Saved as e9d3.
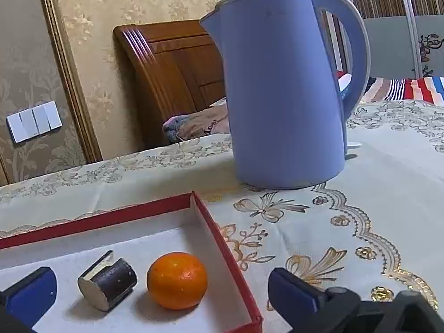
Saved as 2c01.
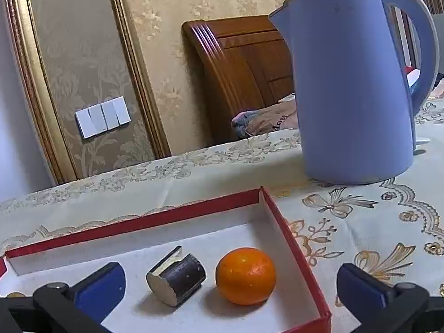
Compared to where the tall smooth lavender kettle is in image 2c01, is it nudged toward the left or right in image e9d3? left
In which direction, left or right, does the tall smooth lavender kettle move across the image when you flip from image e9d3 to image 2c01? right
